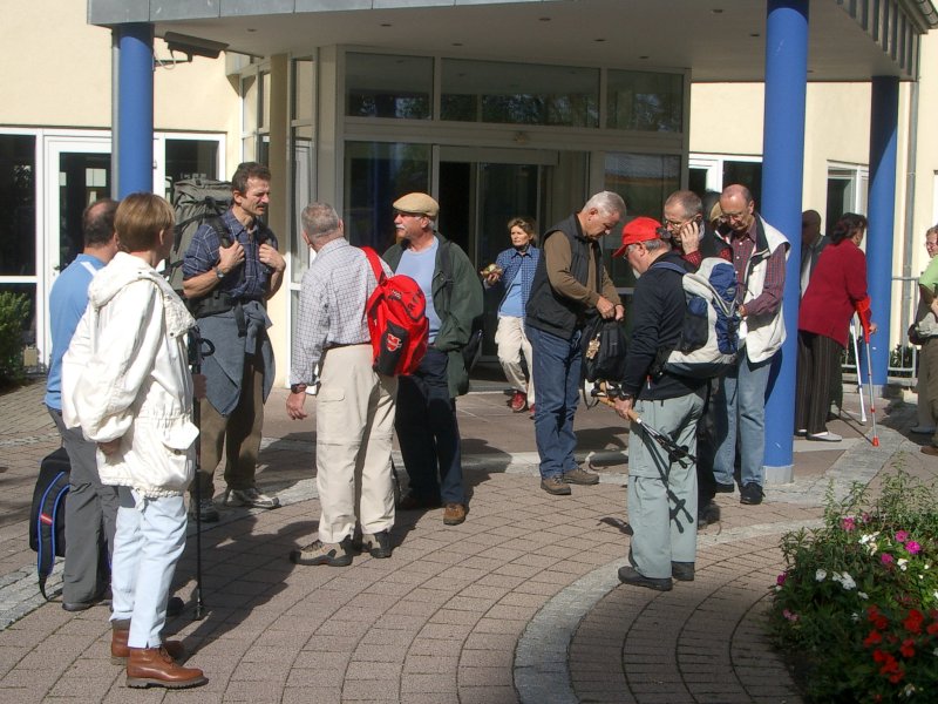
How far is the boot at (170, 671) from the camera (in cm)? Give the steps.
Edge pixels: (126, 680), (207, 680)
Actual size ≈ 27.8 cm
Size in pixels = 207 − 126 = 81 px
Focal length ≈ 1330 px
Distance = focal length × actual size ÷ size in pixels = 1330 × 27.8 ÷ 81 = 456.5 cm
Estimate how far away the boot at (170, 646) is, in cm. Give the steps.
Edge pixels: (110, 650), (185, 650)
Actual size ≈ 26.7 cm
Size in pixels = 185 − 110 = 75 px
Distance = focal length × actual size ÷ size in pixels = 1330 × 26.7 ÷ 75 = 473.5 cm
